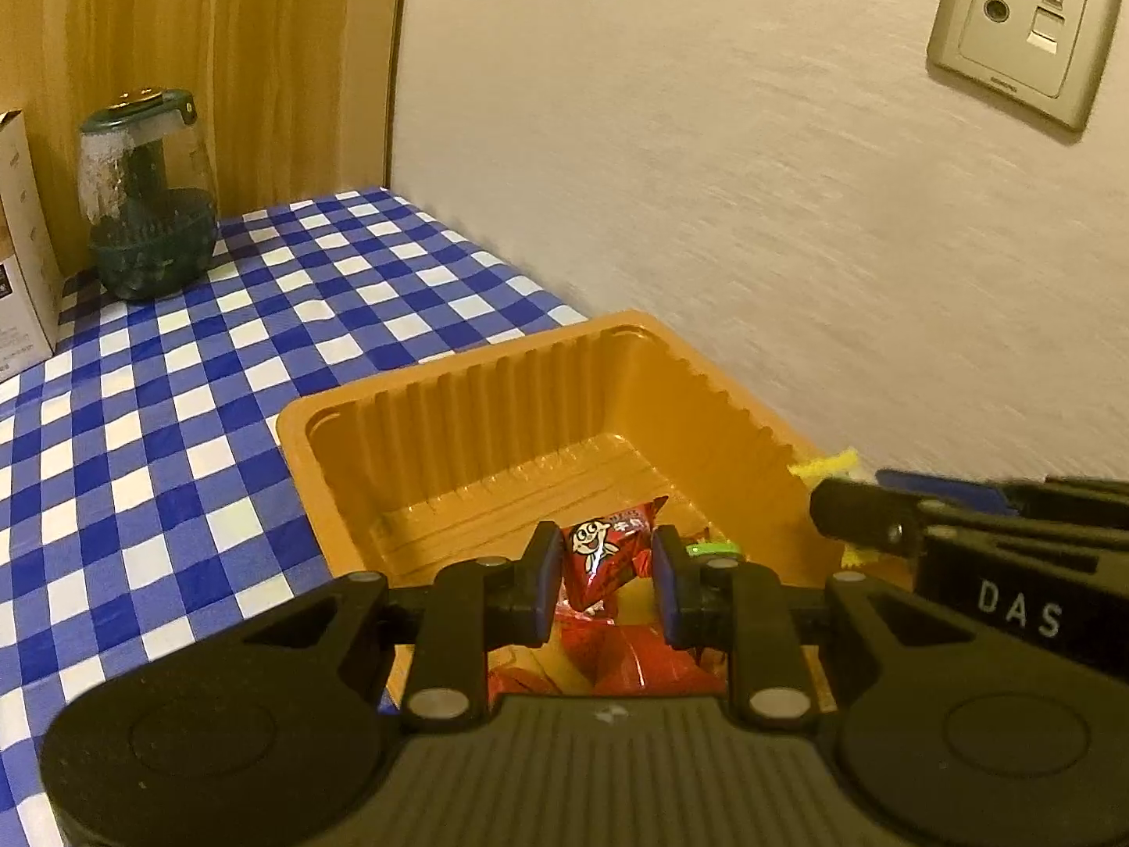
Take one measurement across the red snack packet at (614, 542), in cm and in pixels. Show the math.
Actual size ≈ 1.9 cm
Opposite edges: (606, 515), (626, 580)
Apparent size = √((626 - 606)² + (580 - 515)²) = 68 px
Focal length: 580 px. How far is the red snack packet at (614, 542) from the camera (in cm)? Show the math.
Depth = focal length · actual size / apparent size = 580 · 1.9 / 68 = 16.2 cm
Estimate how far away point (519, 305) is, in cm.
44.9
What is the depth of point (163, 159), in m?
0.33
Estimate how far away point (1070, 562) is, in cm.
8.2
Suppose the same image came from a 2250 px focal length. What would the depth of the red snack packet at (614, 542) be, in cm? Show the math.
Depth = focal length · actual size / apparent size = 2250 · 1.9 / 68 = 62.9 cm
